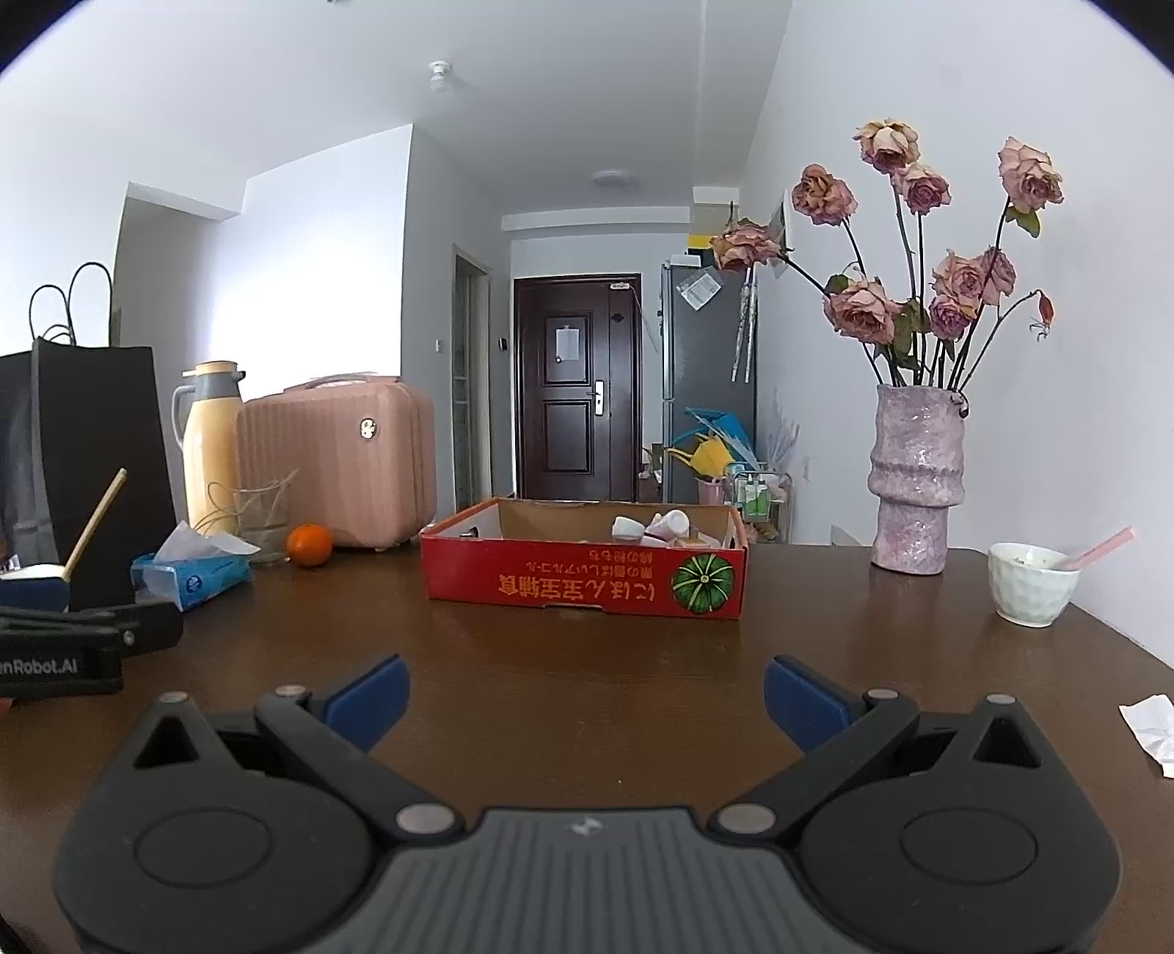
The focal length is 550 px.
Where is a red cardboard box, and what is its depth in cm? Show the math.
Location: (587, 580)
Edge pixels: (421, 550), (747, 564)
Size in the image = √((747 - 421)² + (564 - 550)²) = 326 px
Physical size ≈ 31.8 cm
Distance from the camera = focal length · physical size / size in the image = 550 · 31.8 / 326 = 53.7 cm
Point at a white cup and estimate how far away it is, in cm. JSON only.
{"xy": [1031, 583], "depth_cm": 40.5}
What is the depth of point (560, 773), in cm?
28.4
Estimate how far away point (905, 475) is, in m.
0.58
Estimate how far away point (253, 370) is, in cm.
286.6
